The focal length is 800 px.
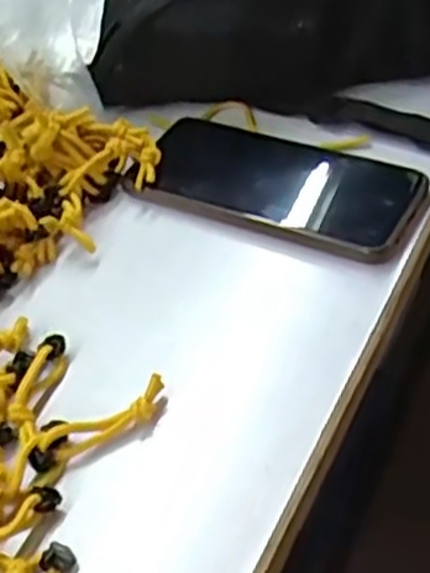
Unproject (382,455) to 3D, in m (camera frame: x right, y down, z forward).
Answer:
(0.258, 0.259, 1.224)

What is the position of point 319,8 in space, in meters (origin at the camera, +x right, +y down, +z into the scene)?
(0.064, -0.170, 0.486)

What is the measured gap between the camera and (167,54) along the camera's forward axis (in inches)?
20.79

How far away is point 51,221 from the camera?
0.43 m

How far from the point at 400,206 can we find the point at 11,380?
21.5 cm

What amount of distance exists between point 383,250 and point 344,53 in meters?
0.17

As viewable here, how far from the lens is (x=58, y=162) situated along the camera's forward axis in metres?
0.46

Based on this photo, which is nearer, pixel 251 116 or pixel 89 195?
pixel 89 195

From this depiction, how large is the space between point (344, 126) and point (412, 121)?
0.136ft

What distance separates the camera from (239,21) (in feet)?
1.65

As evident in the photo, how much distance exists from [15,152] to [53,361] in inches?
4.72

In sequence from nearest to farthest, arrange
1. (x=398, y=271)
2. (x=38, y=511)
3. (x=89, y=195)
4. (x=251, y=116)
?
(x=38, y=511) → (x=398, y=271) → (x=89, y=195) → (x=251, y=116)

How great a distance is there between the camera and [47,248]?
43.1cm

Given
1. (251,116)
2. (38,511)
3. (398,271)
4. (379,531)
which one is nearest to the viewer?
(38,511)

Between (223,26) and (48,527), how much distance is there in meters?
0.33

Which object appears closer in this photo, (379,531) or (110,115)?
(110,115)

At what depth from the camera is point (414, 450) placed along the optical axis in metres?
1.23

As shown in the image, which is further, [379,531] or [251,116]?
[379,531]

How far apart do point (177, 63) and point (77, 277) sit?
0.593 feet

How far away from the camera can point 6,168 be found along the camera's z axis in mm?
432

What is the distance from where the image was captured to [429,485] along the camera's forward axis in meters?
1.25

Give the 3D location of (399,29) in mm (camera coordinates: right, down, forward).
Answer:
(116, -162, 498)

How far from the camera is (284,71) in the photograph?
20.51 inches
